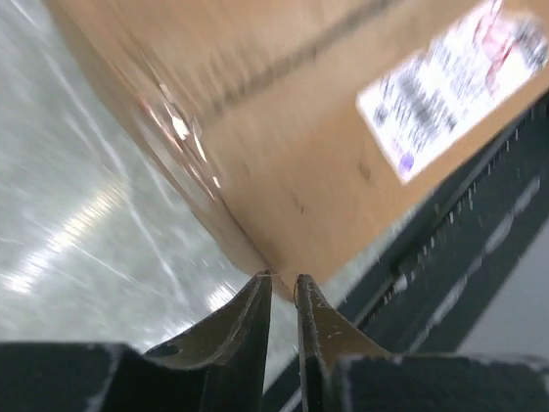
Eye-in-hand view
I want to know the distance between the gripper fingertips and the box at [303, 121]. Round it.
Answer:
Approximately 0.08 metres.
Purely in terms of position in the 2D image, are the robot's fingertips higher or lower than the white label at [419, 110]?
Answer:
Lower.
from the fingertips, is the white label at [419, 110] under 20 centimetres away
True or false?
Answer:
True.
